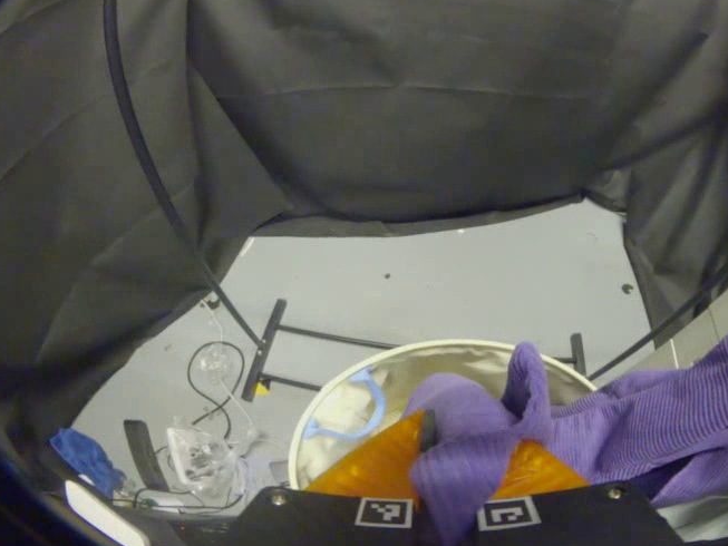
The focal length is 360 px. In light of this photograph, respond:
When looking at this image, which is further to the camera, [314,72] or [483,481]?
[314,72]

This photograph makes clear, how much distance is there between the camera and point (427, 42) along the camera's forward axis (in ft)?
2.210

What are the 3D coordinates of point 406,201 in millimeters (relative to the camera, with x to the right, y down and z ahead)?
(137, -269, 1149)

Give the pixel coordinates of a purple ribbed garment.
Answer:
(659, 423)

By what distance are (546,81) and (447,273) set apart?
27.66 inches

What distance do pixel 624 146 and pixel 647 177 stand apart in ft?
0.488

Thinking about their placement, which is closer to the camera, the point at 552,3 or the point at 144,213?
the point at 552,3

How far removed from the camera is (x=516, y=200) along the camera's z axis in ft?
3.536

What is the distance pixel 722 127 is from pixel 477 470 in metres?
1.243

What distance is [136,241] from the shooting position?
35.11 inches

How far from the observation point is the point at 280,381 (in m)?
0.916

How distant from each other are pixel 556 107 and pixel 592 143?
19.0 centimetres

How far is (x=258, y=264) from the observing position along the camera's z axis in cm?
124.1

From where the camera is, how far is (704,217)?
0.850 metres

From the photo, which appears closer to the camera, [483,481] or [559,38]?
[483,481]

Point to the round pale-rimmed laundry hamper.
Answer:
(379, 373)

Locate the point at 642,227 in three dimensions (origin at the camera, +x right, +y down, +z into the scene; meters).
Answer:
(1.030, -0.168, 1.021)

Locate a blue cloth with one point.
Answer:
[84, 457]

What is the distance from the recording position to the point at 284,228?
1.287m

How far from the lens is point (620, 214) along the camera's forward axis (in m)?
1.124
